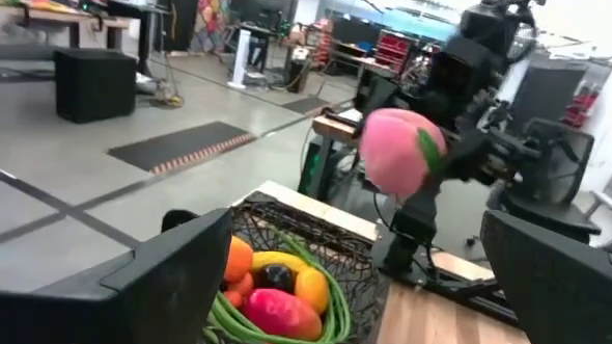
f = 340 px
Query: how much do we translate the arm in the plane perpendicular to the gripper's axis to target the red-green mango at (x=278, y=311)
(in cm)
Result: Roughly 8.6 centimetres left and 28.2 centimetres down.
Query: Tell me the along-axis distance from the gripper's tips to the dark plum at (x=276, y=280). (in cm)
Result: 32.3 centimetres or so.
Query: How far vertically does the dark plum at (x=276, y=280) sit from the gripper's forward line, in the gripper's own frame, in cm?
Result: 28.0 centimetres down relative to the gripper axis.
